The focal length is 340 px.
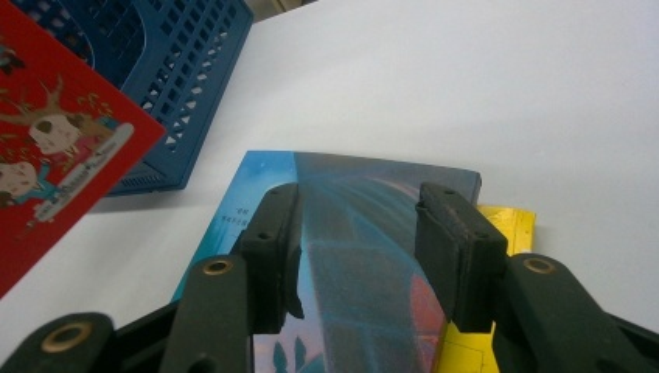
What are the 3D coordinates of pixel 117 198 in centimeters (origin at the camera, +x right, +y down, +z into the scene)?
(-23.3, 1.2, 36.9)

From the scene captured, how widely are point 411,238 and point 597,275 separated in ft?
0.280

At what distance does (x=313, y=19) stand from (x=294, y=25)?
0.95 inches

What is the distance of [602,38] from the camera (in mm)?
212

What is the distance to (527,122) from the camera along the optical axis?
8.09 inches

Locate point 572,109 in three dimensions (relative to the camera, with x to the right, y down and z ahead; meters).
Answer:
(0.143, -0.045, 0.197)

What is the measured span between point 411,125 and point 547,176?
0.305 ft

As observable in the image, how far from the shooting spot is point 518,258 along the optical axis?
7.0 cm

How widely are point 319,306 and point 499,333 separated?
0.358ft

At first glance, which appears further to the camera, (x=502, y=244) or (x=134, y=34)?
(x=134, y=34)

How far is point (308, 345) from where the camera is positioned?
16.0 cm

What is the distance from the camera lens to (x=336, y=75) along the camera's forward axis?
30.7 cm

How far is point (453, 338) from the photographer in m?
0.152

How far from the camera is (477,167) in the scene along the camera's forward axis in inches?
8.06

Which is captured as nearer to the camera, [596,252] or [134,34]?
[596,252]

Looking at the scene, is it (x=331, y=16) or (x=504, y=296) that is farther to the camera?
(x=331, y=16)

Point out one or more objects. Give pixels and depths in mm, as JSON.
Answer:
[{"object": "blue cover", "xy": [358, 257], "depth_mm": 172}]

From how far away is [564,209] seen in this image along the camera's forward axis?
173 mm
